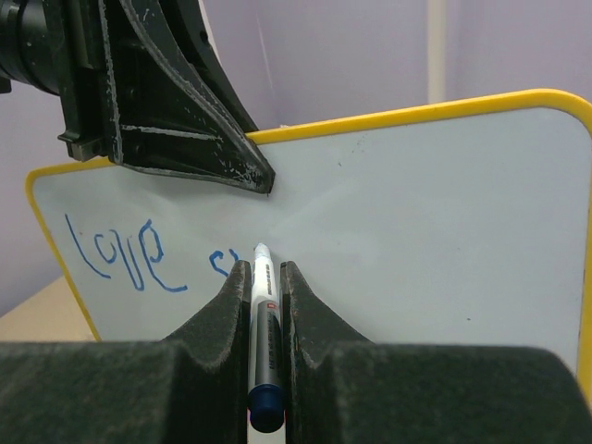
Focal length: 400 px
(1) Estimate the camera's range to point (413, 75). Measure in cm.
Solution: 65.6 centimetres
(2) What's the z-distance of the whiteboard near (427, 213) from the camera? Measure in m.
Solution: 0.180 metres
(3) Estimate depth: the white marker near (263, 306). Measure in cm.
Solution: 11.6 centimetres
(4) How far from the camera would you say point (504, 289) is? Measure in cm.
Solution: 18.2 centimetres
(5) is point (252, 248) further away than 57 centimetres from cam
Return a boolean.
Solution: false
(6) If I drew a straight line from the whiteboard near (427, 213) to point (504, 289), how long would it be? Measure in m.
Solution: 0.048 metres
